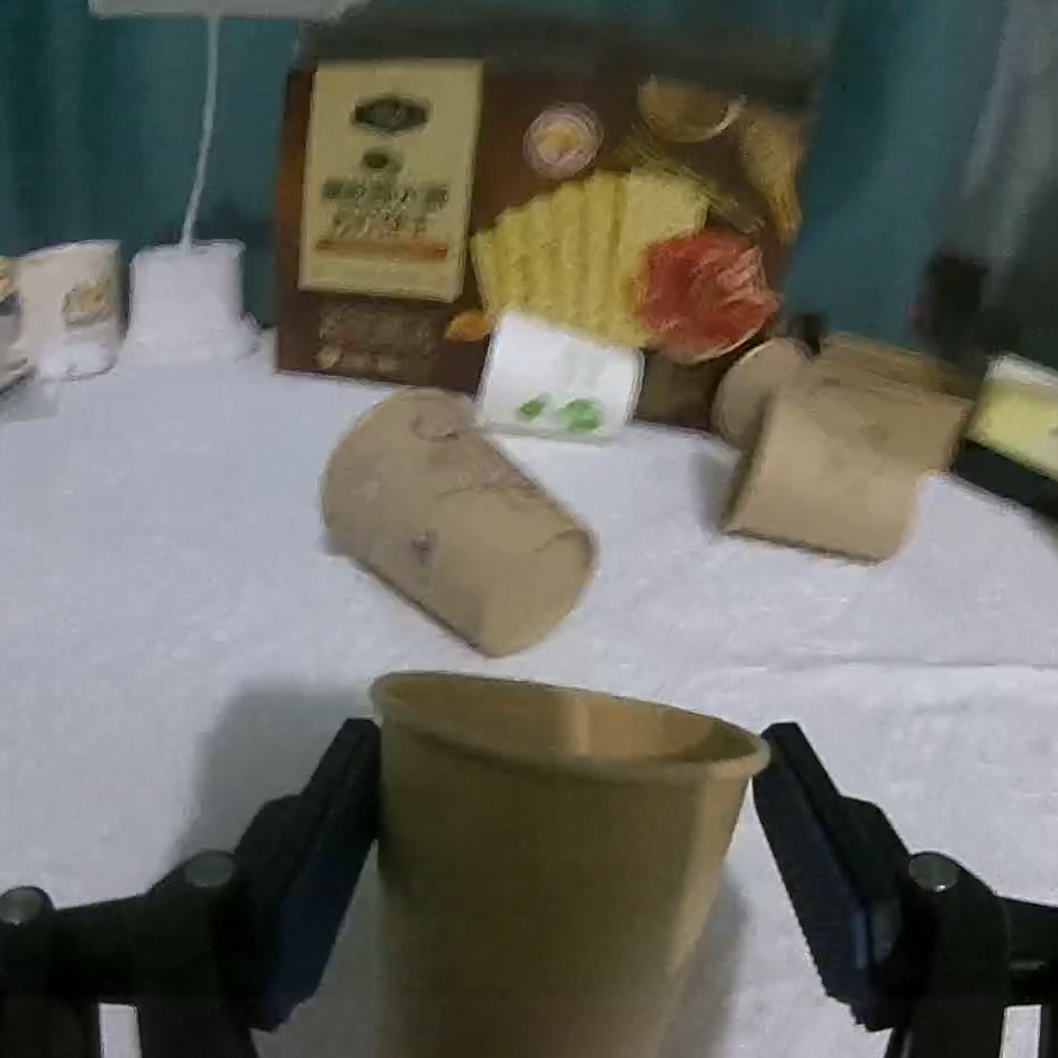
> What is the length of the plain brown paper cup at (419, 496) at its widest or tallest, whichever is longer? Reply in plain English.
I make the plain brown paper cup at (419, 496) about 10.0 centimetres.
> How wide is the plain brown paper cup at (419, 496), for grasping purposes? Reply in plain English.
roughly 6.1 centimetres
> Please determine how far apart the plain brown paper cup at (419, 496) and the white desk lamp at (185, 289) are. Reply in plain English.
Best guess: 37.1 centimetres.
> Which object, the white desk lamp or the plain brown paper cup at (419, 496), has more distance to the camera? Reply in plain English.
The white desk lamp lies farther out.
